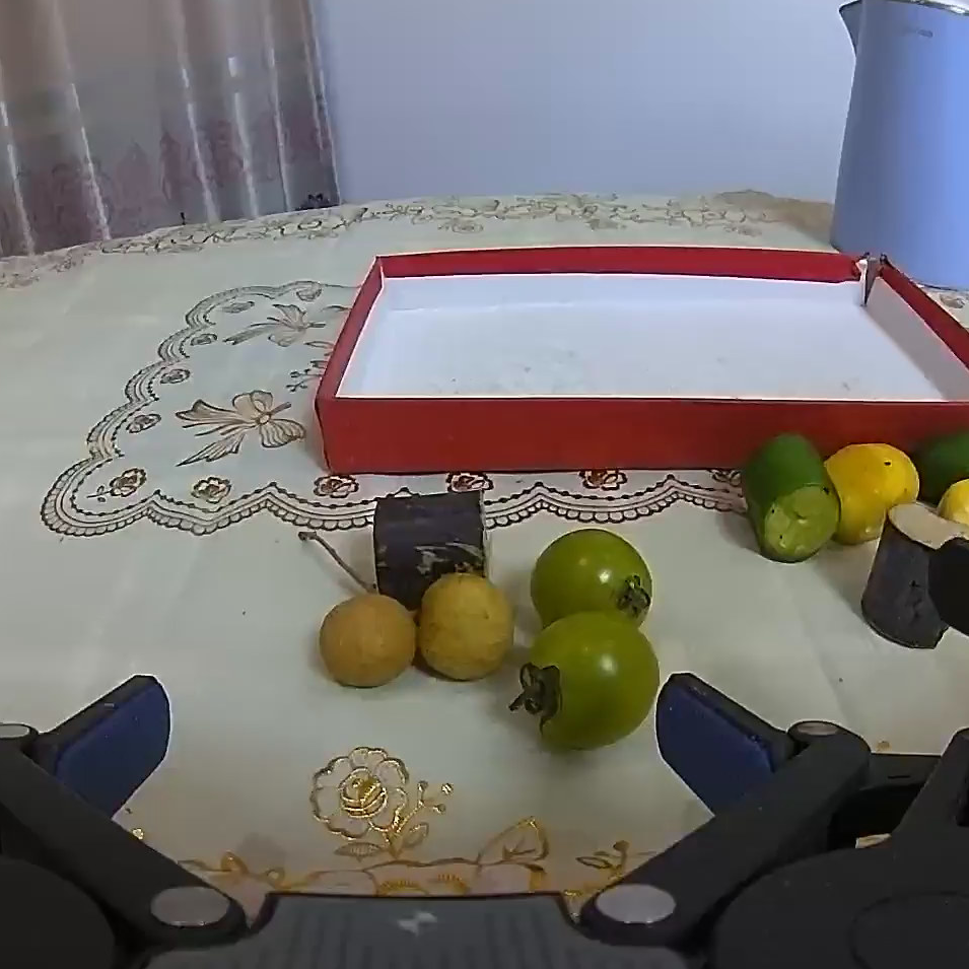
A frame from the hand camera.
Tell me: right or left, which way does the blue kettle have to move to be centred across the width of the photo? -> left
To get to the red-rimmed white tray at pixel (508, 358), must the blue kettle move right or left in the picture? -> left
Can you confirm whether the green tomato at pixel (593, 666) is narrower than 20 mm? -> no
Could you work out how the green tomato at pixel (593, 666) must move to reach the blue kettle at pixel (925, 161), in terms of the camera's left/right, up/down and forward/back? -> right by 338 mm, up by 292 mm and forward by 255 mm
